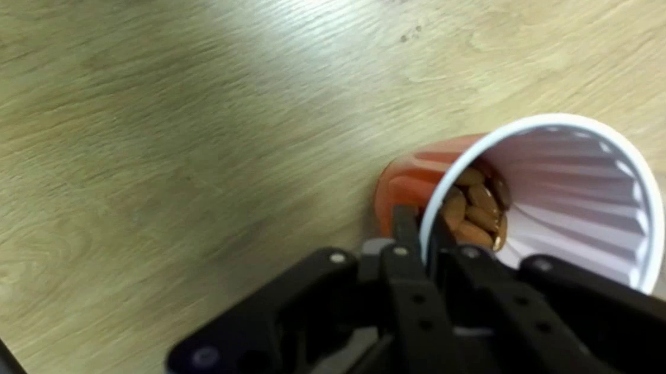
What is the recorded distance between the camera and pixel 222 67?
0.942 ft

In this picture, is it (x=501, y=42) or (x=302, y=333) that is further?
(x=501, y=42)

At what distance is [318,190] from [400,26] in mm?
126

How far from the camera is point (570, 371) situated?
75 millimetres

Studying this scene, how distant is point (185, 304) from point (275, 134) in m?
0.142

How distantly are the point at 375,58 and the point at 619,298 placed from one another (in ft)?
0.746

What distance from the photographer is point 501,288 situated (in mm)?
103

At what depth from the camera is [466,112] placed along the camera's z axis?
315 millimetres

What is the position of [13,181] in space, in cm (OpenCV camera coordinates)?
(-21.0, -0.3, 28.5)

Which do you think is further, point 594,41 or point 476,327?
point 594,41

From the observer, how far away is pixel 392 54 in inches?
11.78

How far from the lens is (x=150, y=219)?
302 millimetres

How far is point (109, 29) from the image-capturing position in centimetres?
27.3

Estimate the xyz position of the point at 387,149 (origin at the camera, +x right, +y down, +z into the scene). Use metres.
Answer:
(0.039, -0.027, 0.313)

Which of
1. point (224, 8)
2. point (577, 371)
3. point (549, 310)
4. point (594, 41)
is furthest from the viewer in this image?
point (594, 41)

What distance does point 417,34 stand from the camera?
0.981 feet

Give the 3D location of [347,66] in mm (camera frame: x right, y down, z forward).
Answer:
(10, -82, 297)

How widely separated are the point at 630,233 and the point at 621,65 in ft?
0.690

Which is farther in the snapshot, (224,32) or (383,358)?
(224,32)

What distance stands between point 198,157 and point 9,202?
5.01 inches

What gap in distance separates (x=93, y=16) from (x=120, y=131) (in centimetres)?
7.1

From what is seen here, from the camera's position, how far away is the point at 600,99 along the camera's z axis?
0.326 metres

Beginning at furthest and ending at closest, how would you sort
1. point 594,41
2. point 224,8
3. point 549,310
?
point 594,41 > point 224,8 > point 549,310
